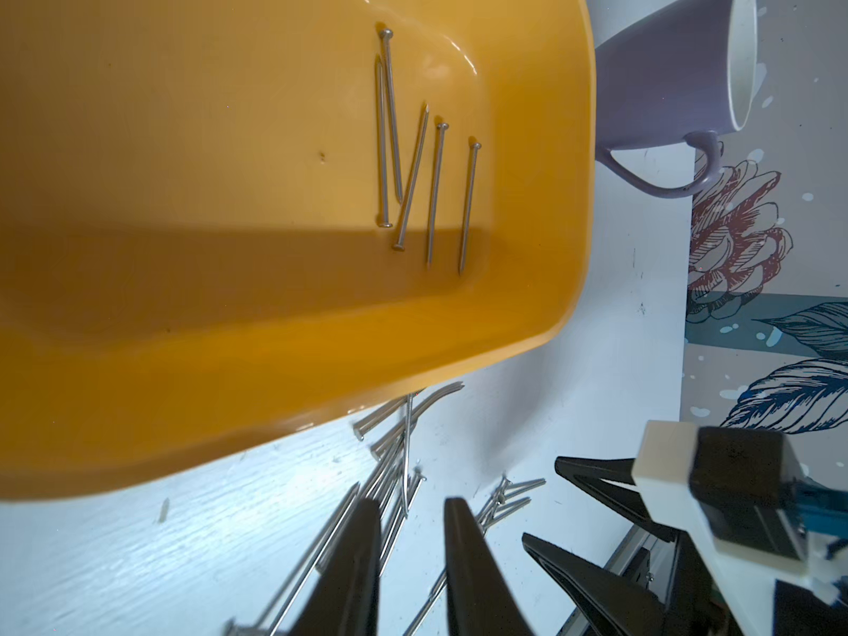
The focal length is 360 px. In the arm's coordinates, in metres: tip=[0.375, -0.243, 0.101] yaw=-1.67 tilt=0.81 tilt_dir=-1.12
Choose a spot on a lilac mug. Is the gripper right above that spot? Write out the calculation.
Lilac mug: pixel (674, 69)
Spot straight below the gripper: (290, 421)
Gap right in the image ≈ 0.208 m
Gap up in the image ≈ 0.175 m
Image right, in the arm's axes = (cos(yaw), sin(yaw)) = (cos(-1.67), sin(-1.67)) = (-0.099, -0.995)
Image up, in the arm's axes = (-sin(yaw), cos(yaw)) = (0.995, -0.099)
Move = gap right * image right + gap up * image up = 0.208 * (-0.099, -0.995) + 0.175 * (0.995, -0.099) = (0.154, -0.224) m
Goal = tip + move = (0.375, -0.243) + (0.154, -0.224) = (0.529, -0.467) m
Distance to move = sqrt(0.154^2 + (-0.224)^2) = 0.272 m
Lined up (within 0.02 m)? 0.272 >= 0.02, so no
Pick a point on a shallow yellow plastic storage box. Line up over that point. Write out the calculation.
Shallow yellow plastic storage box: pixel (169, 297)
Spot straight below the gripper: (290, 421)
Gap right in the image ≈ -0.042 m
Gap up in the image ≈ 0.053 m
Image right, in the arm's axes = (cos(yaw), sin(yaw)) = (cos(-1.67), sin(-1.67)) = (-0.099, -0.995)
Image up, in the arm's axes = (-sin(yaw), cos(yaw)) = (0.995, -0.099)
Move = gap right * image right + gap up * image up = -0.042 * (-0.099, -0.995) + 0.053 * (0.995, -0.099) = (0.057, 0.037) m
Goal = tip + move = (0.375, -0.243) + (0.057, 0.037) = (0.432, -0.206) m
Distance to move = sqrt(0.057^2 + 0.037^2) = 0.068 m
Lined up to begin with (within 0.02 m)? 0.068 >= 0.02, so no
